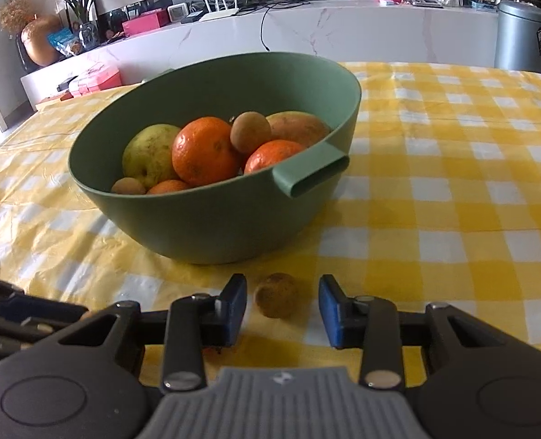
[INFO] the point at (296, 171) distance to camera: 14 cm
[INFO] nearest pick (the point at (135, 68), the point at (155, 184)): The point at (155, 184)
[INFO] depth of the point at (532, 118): 28 cm
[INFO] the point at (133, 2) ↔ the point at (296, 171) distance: 217 cm
